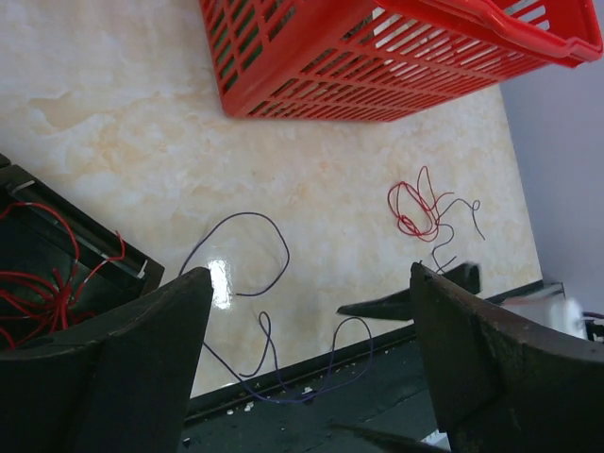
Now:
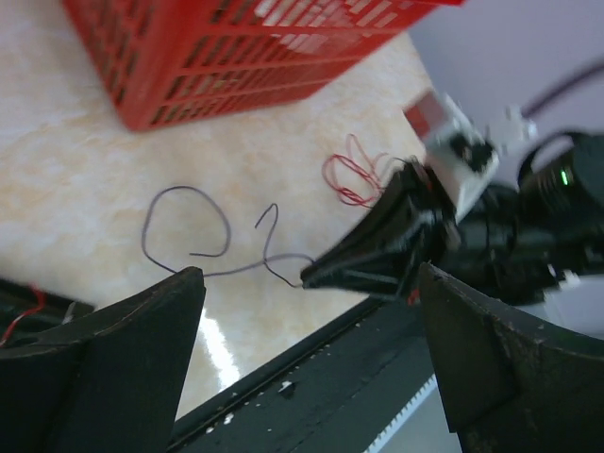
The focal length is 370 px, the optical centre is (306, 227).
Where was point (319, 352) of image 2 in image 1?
[344, 368]
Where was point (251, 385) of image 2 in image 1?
[275, 381]
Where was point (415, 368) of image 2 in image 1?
[431, 411]
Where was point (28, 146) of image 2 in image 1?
[139, 110]
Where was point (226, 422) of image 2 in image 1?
[246, 409]
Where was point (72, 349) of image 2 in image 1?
on the gripper
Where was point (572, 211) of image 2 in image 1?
out of view
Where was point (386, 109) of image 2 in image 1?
[460, 149]
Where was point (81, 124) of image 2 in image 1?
[187, 100]
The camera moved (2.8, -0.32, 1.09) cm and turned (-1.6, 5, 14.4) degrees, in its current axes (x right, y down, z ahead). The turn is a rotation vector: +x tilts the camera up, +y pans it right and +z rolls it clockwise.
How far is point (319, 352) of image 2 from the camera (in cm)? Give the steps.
Same point in image 1: (344, 368)
Lens distortion: small
Corrected for the turn = (344, 368) rotated by (1.6, -5, -14.4) degrees = (344, 346)
Shift in x = 344 - 319 = 25 px
Pixels from centre = 344 - 306 = 38 px
Depth = (focal length * move right - pixels from centre * move ahead) / shift = (370 * 2.8 - 38 * 1.09) / 25 = (1036 - 41.42) / 25 = 994.58 / 25 = 39.8 cm
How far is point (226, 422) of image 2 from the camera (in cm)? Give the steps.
Same point in image 1: (246, 409)
Lens distortion: small
Corrected for the turn = (246, 409) rotated by (1.6, -5, -14.4) degrees = (260, 412)
Shift in x = 260 - 226 = 34 px
Pixels from centre = 260 - 306 = -46 px
Depth = (focal length * move right - pixels from centre * move ahead) / shift = (370 * 2.8 - (-46) * 1.09) / 34 = (1036 - (-50.14)) / 34 = 1086.14 / 34 = 31.9 cm
